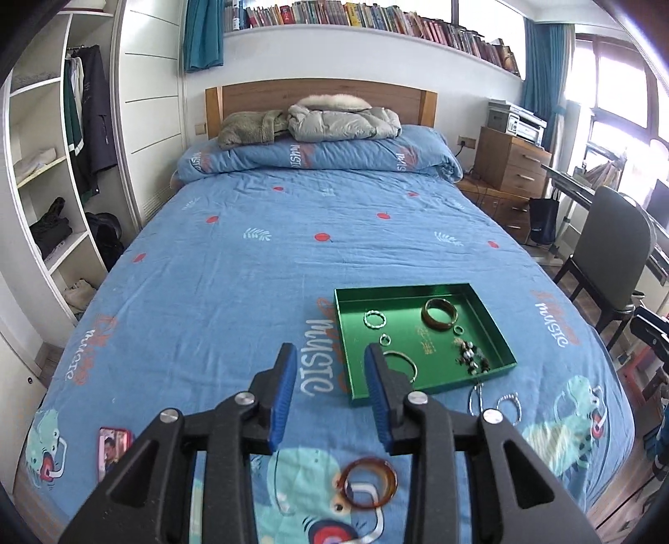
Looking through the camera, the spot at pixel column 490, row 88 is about 1.3 metres away.
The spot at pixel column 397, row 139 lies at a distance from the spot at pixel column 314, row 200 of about 0.7 metres.
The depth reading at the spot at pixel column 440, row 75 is 1.3 metres.
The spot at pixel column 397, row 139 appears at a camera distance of 1.2 metres.
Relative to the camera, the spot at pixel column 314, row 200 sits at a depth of 0.9 metres.
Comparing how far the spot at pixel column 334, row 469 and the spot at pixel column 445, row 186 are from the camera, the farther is the spot at pixel column 445, row 186.
